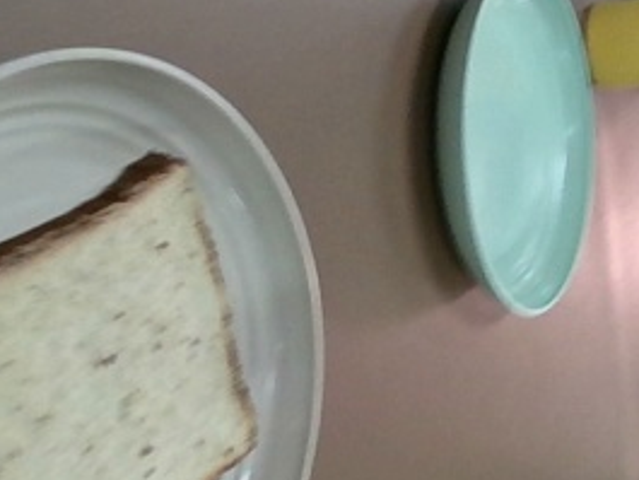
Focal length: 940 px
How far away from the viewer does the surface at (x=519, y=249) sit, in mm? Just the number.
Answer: 569
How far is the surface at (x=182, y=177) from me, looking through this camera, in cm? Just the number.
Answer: 29.5
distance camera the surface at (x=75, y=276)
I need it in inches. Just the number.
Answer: 10.2
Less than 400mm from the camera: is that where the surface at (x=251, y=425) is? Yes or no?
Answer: Yes.
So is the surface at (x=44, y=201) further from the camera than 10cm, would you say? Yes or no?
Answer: Yes.
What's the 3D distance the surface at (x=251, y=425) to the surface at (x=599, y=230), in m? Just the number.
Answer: 0.477
